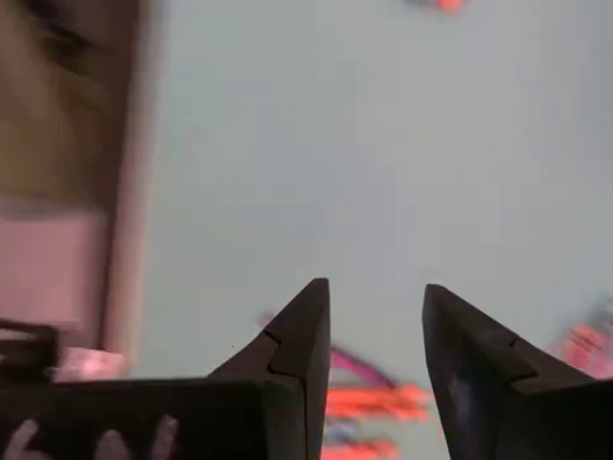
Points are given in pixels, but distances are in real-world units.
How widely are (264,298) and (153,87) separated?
11.7 centimetres

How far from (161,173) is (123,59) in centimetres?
5.3

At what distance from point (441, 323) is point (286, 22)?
6.62 inches

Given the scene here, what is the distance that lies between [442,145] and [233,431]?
0.203 m

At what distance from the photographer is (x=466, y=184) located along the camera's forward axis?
0.220 m

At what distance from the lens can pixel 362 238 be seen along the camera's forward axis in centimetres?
22.3

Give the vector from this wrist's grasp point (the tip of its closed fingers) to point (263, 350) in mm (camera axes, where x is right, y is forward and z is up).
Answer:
(-27, -38, 0)

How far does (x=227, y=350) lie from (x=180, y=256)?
5.7 centimetres

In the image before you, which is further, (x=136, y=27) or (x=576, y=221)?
(x=576, y=221)

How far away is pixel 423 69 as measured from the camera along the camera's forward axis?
20.8cm

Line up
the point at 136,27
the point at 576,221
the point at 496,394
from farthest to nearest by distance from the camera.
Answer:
1. the point at 576,221
2. the point at 136,27
3. the point at 496,394

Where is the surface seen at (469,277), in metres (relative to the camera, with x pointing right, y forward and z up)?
(0.092, 0.230, -0.027)

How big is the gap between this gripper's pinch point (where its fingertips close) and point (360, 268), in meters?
0.120

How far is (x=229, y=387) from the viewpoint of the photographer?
3.8cm

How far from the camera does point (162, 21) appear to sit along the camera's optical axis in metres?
0.198

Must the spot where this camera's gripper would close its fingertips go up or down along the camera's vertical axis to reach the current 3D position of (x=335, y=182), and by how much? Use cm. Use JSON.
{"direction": "up", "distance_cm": 4.4}

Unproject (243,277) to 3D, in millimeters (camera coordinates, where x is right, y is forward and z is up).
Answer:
(-33, 225, -25)

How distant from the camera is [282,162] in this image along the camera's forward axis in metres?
0.214

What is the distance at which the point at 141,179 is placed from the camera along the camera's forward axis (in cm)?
21.1

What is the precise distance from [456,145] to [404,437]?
0.176 metres

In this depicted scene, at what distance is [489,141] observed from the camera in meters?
0.216

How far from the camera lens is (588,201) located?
22.2cm

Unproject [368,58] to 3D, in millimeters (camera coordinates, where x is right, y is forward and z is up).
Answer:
(31, 206, 85)

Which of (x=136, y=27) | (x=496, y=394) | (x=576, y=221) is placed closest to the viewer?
(x=496, y=394)

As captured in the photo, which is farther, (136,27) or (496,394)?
(136,27)

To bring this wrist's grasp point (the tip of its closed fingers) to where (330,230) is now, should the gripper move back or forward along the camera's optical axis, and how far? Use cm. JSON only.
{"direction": "forward", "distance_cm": 11.4}
